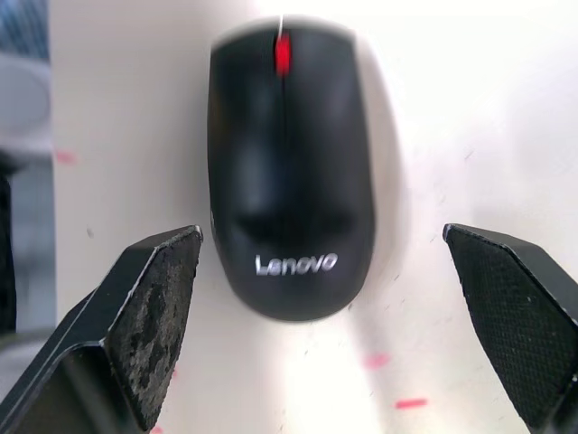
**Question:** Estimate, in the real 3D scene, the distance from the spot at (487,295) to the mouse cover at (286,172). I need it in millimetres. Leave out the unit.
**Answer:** 70

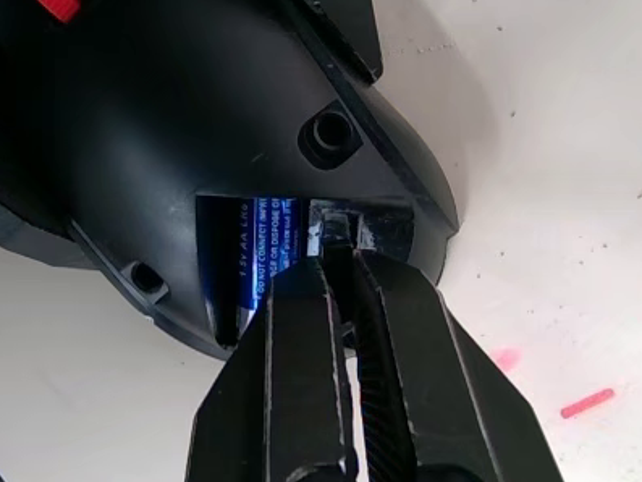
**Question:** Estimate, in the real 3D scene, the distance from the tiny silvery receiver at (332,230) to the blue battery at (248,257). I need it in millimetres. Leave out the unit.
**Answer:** 17

